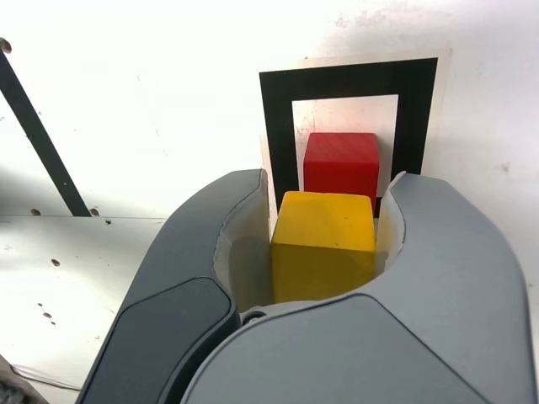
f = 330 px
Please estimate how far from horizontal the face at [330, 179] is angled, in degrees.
About 3 degrees.
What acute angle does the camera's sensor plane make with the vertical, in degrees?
About 54 degrees.
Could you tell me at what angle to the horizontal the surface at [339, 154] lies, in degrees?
About 89 degrees.
